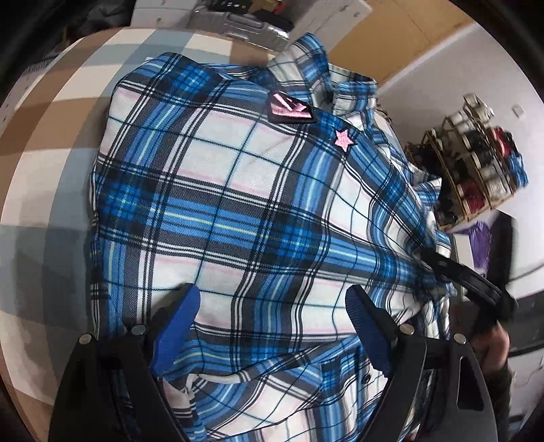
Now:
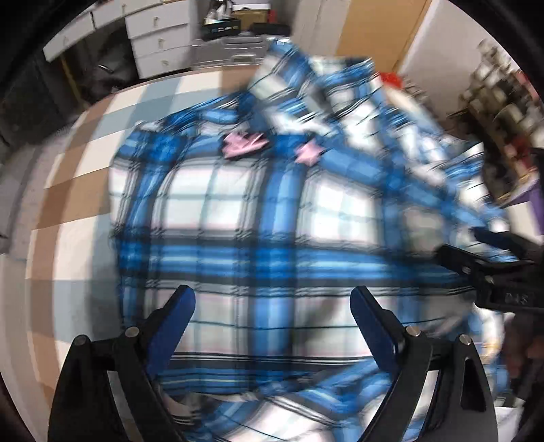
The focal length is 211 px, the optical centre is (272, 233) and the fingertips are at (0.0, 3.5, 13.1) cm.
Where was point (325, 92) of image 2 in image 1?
[332, 95]
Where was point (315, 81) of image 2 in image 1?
[324, 83]
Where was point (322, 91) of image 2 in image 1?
[326, 93]
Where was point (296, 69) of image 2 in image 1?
[316, 67]
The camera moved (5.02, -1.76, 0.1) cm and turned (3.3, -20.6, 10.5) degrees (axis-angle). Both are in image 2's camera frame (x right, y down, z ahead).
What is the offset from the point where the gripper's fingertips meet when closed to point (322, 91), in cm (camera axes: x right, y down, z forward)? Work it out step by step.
In image 1: (326, 93)
Lens distortion: significant, but it mostly cancels in the depth
With the camera's turn undone = (326, 93) rotated by (-3.3, 20.6, -10.5) degrees = (384, 75)
Disparity in x = 384 − 322 = 62 px
Pixels from centre = 384 − 272 = 112 px
Depth = (focal length × move right − pixels from centre × move ahead) / disparity = (211 × 5.02 − 112 × 0.1) / 62 = (1059.22 − 11.2) / 62 = 1048.02 / 62 = 16.9 cm
Right of the camera ≈ 4.8 cm
Down from the camera ≈ -13.9 cm
Offset = (right, down, depth) − fingertips = (4.8, -13.9, 16.9) − (0.0, 3.5, 13.1) = (4.8, -17.4, 3.8) cm
Would the fingertips close on that exact spot? no
